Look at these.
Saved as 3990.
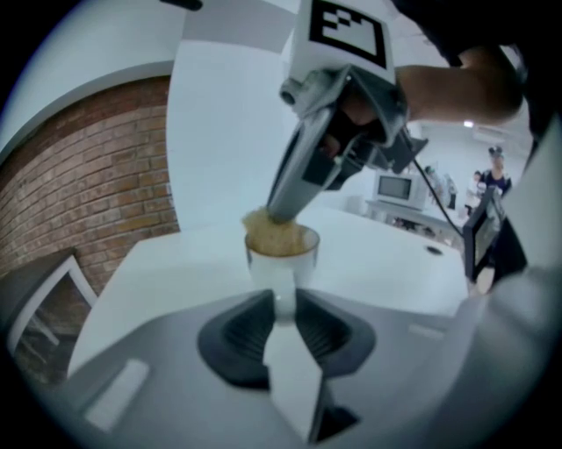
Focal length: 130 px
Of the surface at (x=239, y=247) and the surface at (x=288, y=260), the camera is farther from the surface at (x=239, y=247).
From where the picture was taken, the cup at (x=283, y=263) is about 11.5 centimeters away.
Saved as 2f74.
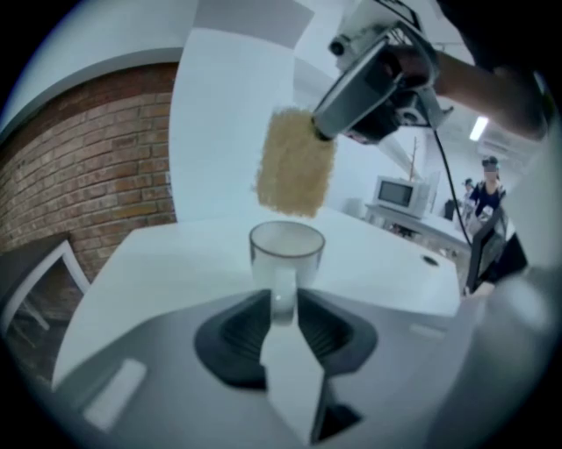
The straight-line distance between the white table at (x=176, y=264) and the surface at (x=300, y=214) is 23.1 centimeters.
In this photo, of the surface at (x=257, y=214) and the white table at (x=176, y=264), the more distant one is the surface at (x=257, y=214).
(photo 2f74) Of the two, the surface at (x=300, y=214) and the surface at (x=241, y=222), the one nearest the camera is the surface at (x=300, y=214).
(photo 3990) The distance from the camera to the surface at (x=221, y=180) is 40.4 centimeters.
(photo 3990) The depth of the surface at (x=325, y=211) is 57.2 centimeters.
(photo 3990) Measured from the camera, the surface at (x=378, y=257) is 24.4 centimeters away.
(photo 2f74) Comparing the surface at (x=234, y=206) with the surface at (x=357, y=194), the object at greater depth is the surface at (x=357, y=194).
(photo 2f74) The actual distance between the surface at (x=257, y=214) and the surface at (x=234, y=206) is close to 8.8 centimeters.
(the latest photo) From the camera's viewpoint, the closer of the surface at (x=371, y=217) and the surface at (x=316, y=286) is the surface at (x=316, y=286).
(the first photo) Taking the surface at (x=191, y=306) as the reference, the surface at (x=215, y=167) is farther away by 24.2 centimeters.
